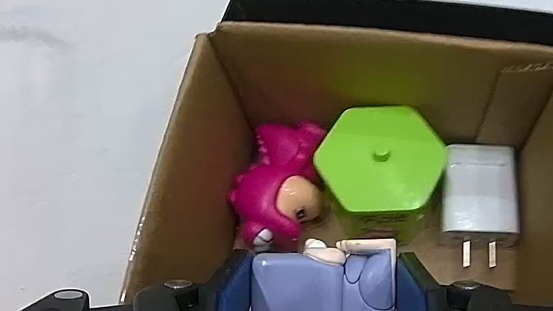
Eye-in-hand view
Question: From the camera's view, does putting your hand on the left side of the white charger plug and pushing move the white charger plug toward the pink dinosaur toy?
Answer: No

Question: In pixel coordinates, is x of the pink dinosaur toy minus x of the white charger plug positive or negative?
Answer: Negative

